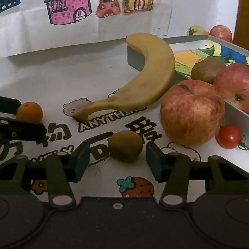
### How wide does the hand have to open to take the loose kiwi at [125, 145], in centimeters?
2.9

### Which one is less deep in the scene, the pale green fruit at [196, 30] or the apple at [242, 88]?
apple

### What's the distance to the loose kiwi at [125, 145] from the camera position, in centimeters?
15.4

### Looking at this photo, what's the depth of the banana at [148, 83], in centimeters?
19.2

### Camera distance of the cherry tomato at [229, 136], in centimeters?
16.2

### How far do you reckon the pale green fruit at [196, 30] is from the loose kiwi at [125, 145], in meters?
0.397

